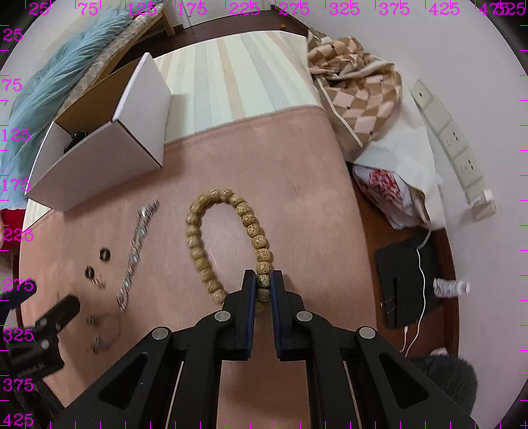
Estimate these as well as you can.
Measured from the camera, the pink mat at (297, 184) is 14.5 cm away.
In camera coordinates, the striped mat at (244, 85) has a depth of 18.5 cm.
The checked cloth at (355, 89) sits 47.9 cm from the camera.
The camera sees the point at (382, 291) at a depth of 50.0 cm.
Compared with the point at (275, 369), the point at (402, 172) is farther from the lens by 28.0 cm.
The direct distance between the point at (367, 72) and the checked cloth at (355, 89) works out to 7.5 cm.
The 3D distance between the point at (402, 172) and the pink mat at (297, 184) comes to 40.8 cm.
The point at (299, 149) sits 15.4 cm from the camera.
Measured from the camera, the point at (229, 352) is 6.2 cm away.
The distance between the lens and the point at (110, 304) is 13.3 cm.
